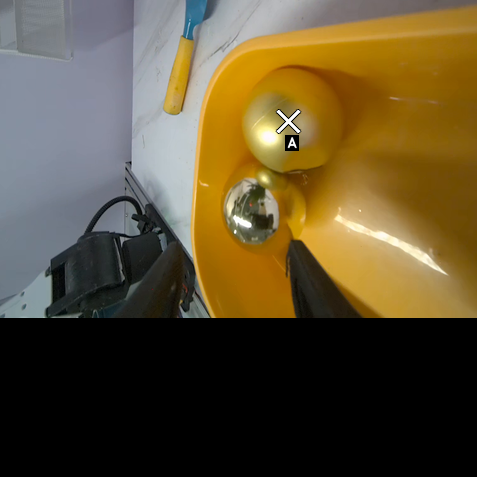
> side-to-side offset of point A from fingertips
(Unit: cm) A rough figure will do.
right: 3
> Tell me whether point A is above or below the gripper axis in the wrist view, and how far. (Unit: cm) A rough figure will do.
up: 4
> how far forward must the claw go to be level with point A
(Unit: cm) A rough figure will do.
4
